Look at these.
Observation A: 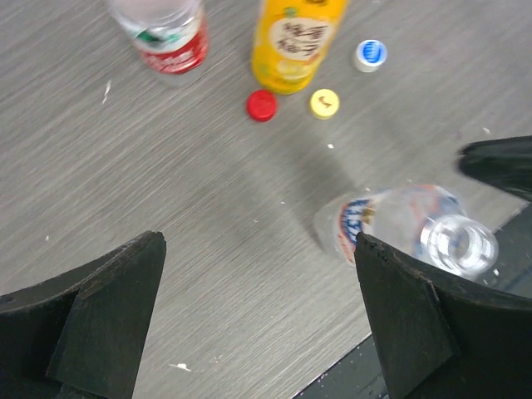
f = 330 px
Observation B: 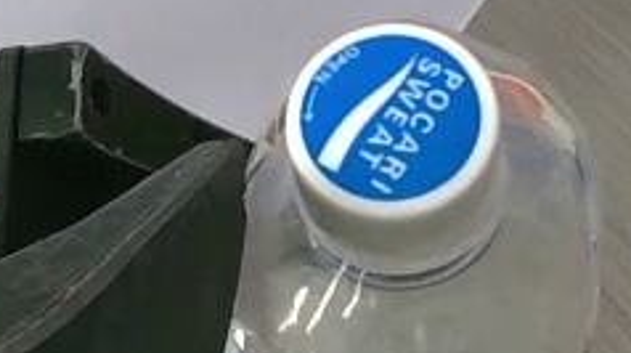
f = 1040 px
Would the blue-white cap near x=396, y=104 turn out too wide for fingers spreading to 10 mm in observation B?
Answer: yes
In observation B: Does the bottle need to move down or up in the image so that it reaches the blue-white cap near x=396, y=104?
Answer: up
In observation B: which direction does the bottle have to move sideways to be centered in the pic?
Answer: left
